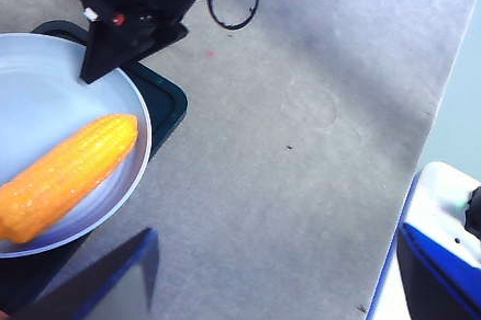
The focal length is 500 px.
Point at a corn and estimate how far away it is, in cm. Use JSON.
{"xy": [60, 176], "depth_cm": 37.5}
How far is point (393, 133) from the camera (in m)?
0.558
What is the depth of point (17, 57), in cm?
46.3
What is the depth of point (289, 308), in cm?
41.5
